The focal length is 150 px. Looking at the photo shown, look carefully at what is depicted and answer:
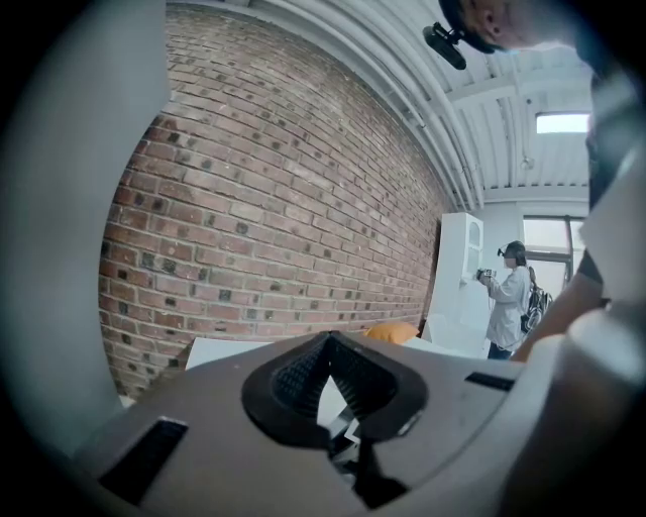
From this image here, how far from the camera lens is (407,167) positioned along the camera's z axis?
105.3 cm

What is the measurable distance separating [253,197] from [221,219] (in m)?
0.134

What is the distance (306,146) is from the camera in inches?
22.74

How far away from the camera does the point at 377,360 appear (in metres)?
0.068

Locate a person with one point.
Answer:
(507, 304)

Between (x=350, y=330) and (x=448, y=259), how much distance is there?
1.230 meters

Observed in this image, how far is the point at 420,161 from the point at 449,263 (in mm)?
1043

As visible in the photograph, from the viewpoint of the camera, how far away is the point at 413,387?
42 millimetres

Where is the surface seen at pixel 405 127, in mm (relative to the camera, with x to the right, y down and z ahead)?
(750, -1217, 1067)

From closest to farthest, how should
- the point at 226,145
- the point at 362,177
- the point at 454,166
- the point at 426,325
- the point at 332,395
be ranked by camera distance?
the point at 332,395 < the point at 226,145 < the point at 362,177 < the point at 426,325 < the point at 454,166

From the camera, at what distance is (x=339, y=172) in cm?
68.3

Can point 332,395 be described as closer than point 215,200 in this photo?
Yes

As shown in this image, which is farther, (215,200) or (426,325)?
(426,325)

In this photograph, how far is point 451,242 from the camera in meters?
1.258

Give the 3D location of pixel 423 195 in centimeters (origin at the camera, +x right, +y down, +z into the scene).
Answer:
(92.4, -58.8, 122.9)

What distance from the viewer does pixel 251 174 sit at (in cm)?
47.4

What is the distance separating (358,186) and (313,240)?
0.406 metres

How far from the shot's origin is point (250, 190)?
1.571ft
